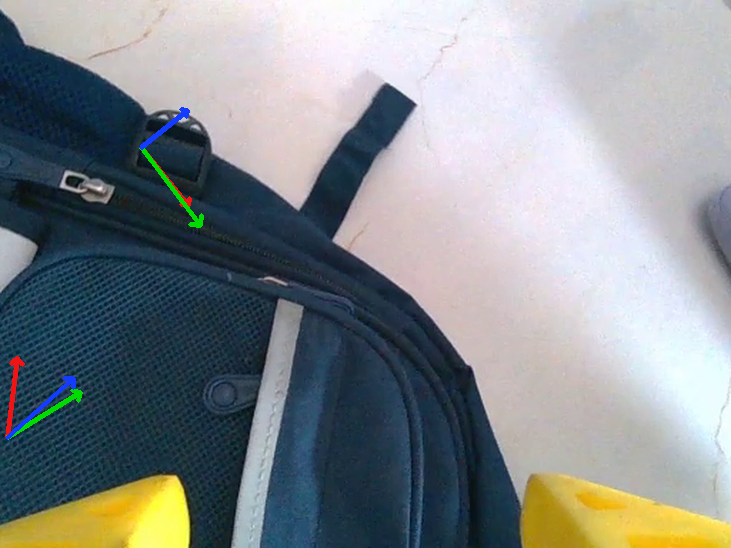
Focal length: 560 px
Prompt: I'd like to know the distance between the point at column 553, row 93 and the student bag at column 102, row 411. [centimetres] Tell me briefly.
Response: About 35.0 cm, straight-line.

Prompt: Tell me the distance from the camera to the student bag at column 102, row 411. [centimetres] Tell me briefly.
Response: Somewhere near 18.1 cm.

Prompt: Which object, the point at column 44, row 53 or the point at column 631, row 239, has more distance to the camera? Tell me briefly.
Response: The point at column 631, row 239, it's more distant.

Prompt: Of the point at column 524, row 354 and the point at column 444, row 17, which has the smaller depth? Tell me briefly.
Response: The point at column 524, row 354 is the nearer one.

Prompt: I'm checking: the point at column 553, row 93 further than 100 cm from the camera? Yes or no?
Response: no

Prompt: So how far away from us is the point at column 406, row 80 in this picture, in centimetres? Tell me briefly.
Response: Roughly 36.1 cm from the viewpoint.

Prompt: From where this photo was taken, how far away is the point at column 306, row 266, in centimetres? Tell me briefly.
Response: Looks like 23.3 cm.

